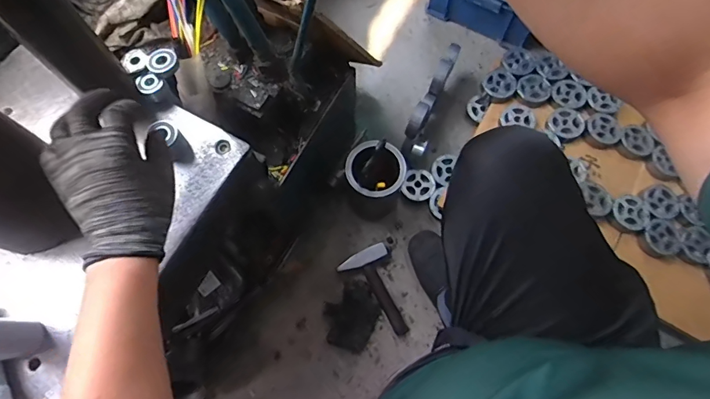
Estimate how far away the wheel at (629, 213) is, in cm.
91.7
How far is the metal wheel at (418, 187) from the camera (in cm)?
100.6
